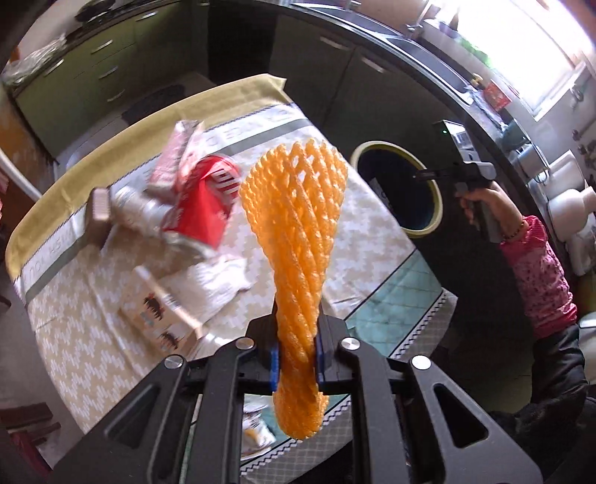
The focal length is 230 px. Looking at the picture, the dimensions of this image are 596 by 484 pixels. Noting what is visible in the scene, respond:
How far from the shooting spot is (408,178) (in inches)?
19.70

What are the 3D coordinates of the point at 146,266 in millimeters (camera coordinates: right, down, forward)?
(-183, 27, 239)

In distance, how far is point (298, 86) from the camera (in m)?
0.85

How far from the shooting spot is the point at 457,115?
0.47 m

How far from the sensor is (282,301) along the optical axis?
0.08 m

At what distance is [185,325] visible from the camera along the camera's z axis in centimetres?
19.9

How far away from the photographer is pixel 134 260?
0.24m

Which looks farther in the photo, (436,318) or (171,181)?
(436,318)

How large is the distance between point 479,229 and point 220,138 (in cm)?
45.4

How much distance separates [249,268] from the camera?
10.47 inches

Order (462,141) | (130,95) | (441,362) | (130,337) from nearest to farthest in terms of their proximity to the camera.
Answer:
(130,337), (462,141), (441,362), (130,95)

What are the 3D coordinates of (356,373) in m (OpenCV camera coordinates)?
(0.019, 0.042, 0.063)

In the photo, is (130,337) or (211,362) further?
(130,337)

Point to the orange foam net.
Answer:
(294, 238)

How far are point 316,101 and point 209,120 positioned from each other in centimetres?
69.3

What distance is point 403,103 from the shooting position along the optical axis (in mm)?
584

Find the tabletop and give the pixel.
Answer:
(75, 335)

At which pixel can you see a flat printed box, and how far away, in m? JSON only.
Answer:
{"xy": [157, 317], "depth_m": 0.200}

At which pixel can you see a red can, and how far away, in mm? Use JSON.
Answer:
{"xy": [203, 207], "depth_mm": 213}

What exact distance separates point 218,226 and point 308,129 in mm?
246

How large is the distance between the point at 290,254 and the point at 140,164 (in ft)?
1.11
